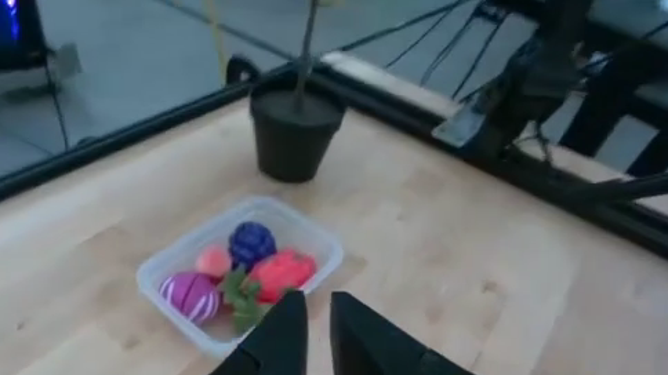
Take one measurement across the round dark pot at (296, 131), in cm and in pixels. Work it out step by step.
Real span ≈ 10.2 cm
Opposite edges: (251, 113), (328, 147)
Span in pixels = √((328 - 251)² + (147 - 113)²) = 84 px
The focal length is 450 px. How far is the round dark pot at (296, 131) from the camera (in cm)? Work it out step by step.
Distance from the camera = focal length × real span / span in pixels = 450 × 10.2 / 84 = 54.6 cm
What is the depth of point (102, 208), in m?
0.511
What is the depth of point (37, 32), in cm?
219.5
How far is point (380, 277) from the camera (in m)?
0.485
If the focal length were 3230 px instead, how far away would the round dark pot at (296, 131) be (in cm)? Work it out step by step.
Distance from the camera = focal length × real span / span in pixels = 3230 × 10.2 / 84 = 392.2 cm
